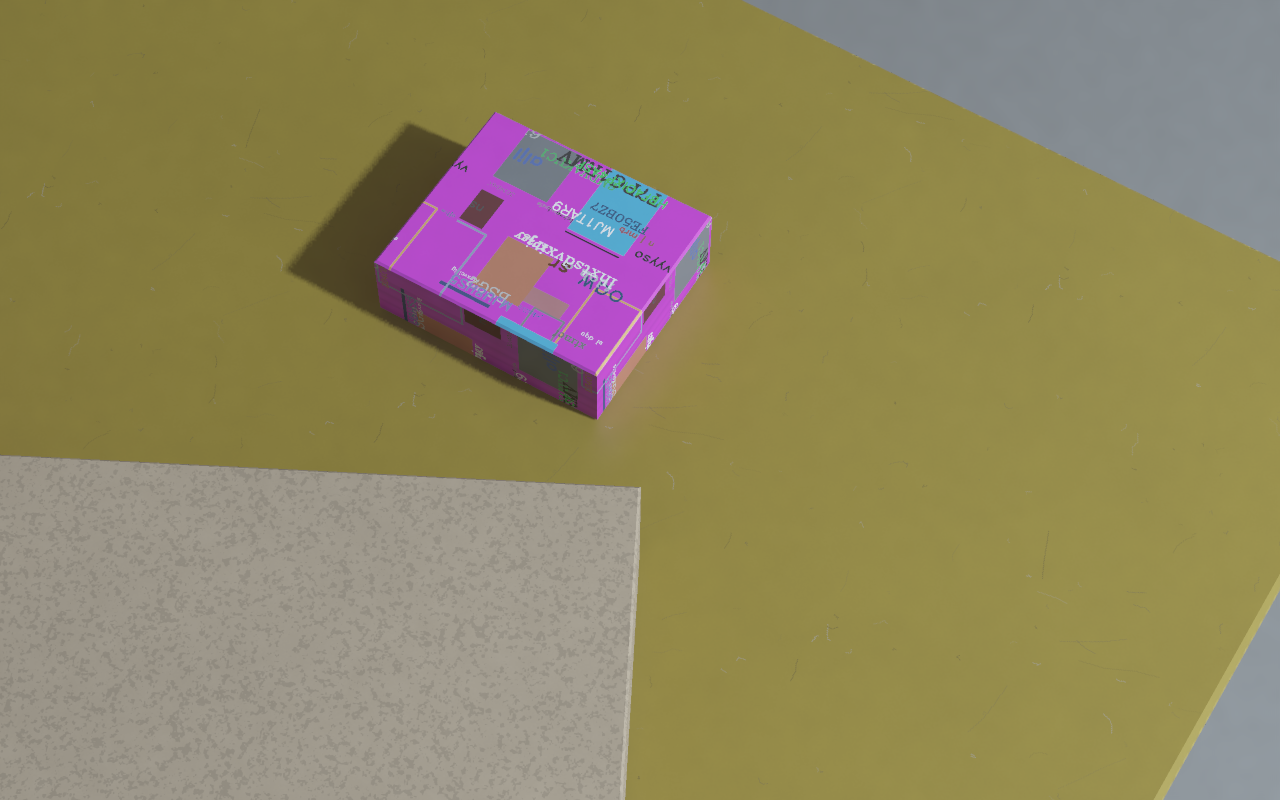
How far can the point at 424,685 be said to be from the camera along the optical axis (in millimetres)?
696

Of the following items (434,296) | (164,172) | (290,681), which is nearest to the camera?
(290,681)

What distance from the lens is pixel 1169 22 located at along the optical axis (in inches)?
74.41

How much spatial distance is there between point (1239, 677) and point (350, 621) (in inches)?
39.98

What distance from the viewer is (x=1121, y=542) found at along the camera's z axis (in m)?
0.775

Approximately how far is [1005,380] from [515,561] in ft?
0.626

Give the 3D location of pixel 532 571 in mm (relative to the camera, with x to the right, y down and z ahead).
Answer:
(-32, 51, 716)

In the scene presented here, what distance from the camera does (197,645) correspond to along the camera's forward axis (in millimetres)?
702

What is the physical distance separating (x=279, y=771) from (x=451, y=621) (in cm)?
6.7

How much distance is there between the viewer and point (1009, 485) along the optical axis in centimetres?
78.6

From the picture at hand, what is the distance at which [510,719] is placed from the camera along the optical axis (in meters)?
0.691

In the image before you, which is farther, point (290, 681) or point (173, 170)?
point (173, 170)

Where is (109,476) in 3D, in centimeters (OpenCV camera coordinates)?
(-16.1, 2.3, 73.1)

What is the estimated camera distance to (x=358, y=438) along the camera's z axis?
2.600 feet

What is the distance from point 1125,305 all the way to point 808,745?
0.199 m

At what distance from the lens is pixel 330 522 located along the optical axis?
72.4 centimetres

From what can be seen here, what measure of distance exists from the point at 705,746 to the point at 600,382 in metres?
0.124

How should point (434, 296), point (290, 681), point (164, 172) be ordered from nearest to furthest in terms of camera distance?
1. point (290, 681)
2. point (434, 296)
3. point (164, 172)

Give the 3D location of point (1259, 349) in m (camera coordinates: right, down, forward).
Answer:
(0.210, -0.017, 0.815)

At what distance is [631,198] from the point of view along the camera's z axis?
81.0 centimetres

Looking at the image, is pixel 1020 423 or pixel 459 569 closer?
pixel 459 569

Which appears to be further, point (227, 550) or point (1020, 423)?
point (1020, 423)

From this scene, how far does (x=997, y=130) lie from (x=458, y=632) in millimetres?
291
